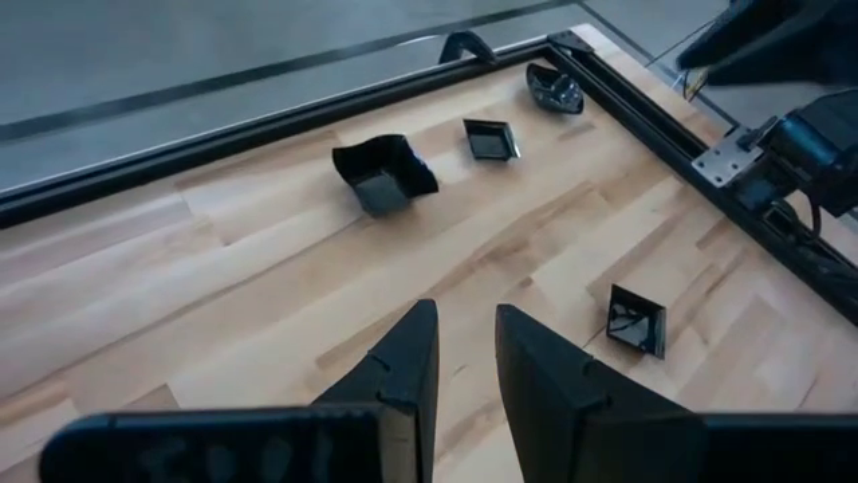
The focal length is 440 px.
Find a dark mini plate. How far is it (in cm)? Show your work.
Pixel: (489, 133)
Edge pixels: (468, 139), (514, 141)
Apparent size = sqrt((514 - 468)**2 + (141 - 139)**2) = 46 px
Physical size ~ 5.6 cm
Distance from the camera = focal length * physical size / apparent size = 440 * 5.6 / 46 = 53.6 cm
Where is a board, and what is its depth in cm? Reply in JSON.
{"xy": [207, 290], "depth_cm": 36.1}
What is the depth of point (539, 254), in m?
0.47
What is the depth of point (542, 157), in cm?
55.6
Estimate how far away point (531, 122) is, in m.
0.59
